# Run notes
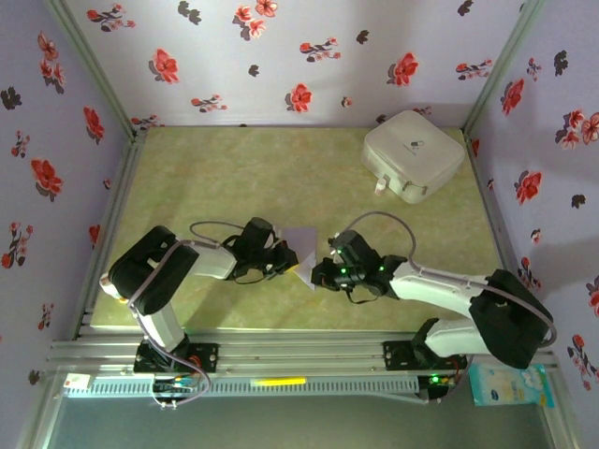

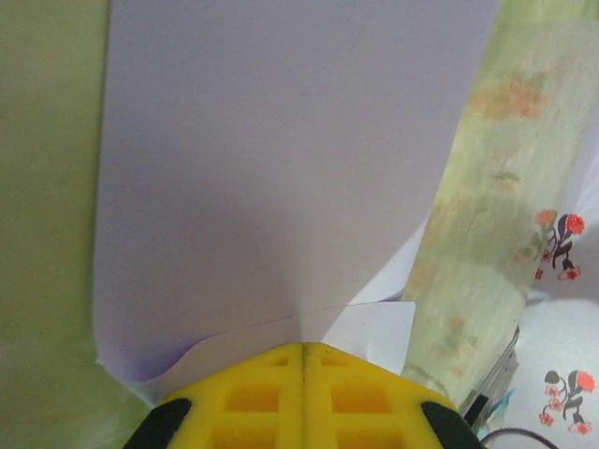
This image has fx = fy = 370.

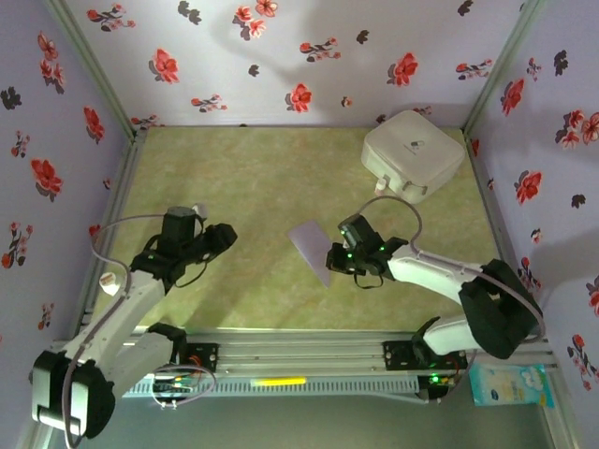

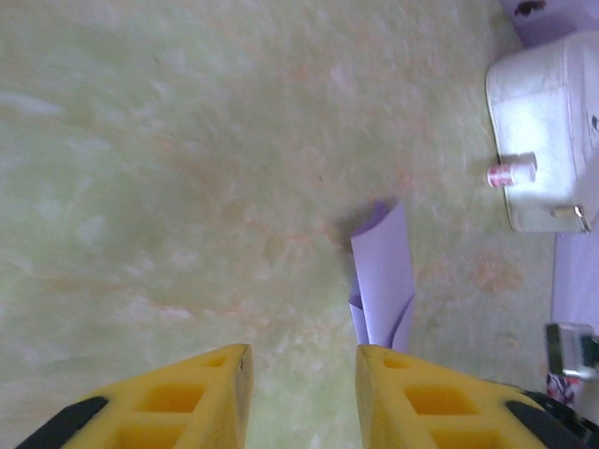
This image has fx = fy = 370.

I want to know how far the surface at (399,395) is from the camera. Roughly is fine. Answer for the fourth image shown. 7 cm
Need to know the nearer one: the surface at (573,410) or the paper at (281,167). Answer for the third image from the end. The paper at (281,167)
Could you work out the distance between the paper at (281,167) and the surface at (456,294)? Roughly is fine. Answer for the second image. 17 cm
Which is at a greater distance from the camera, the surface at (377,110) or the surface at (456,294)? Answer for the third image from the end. The surface at (456,294)
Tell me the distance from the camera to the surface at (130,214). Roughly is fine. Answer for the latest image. 19 cm
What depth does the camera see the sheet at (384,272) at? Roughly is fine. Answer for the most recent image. 32 cm
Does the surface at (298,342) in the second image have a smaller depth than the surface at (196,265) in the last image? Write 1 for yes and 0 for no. 1
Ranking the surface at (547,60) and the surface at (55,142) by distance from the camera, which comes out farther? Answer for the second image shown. The surface at (547,60)
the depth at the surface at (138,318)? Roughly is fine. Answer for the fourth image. 19 cm
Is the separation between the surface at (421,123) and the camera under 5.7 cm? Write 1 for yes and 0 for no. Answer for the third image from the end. 0
